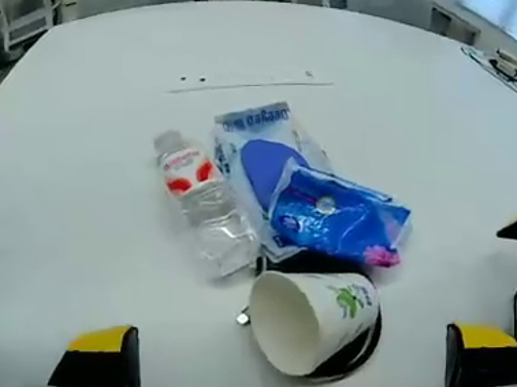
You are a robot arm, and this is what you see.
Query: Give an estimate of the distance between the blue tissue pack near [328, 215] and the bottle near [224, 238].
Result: 10.0 centimeters
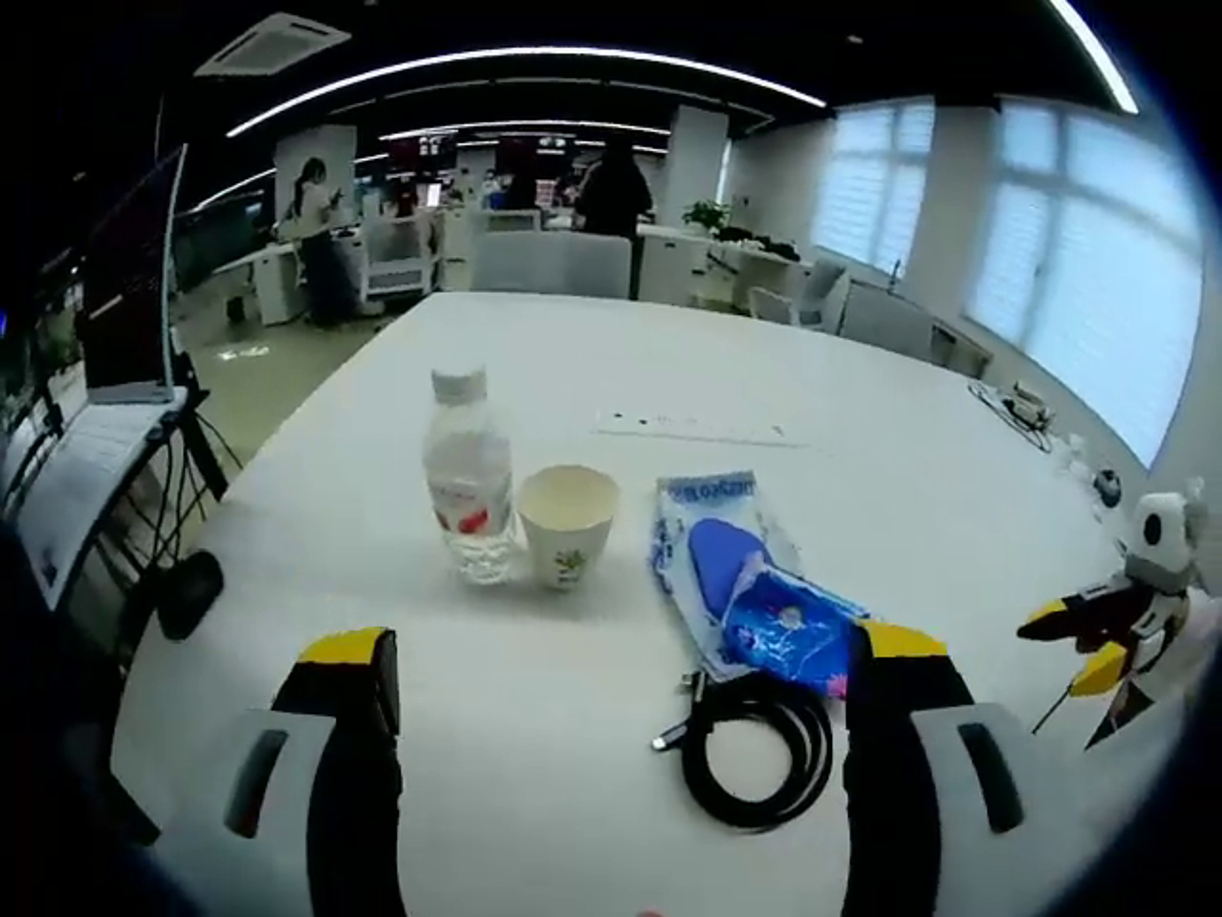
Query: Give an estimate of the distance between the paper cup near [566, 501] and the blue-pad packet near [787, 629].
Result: 18.8 centimeters
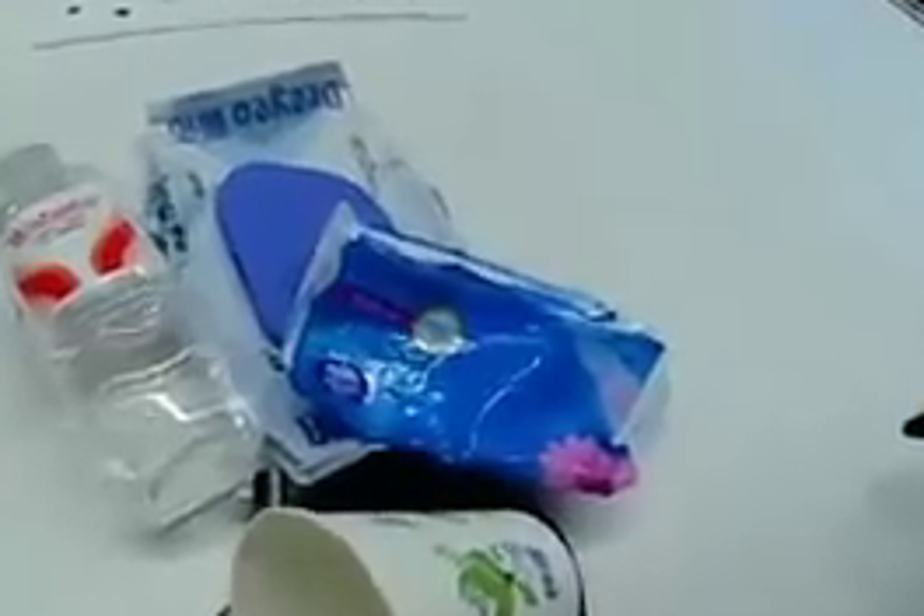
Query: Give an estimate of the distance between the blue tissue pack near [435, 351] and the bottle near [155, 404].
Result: 10.0 centimeters
